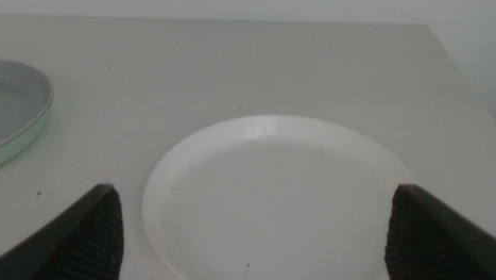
The gap between the jaw tips and the white bowl at pixel (276,195) is about 0.231 m.
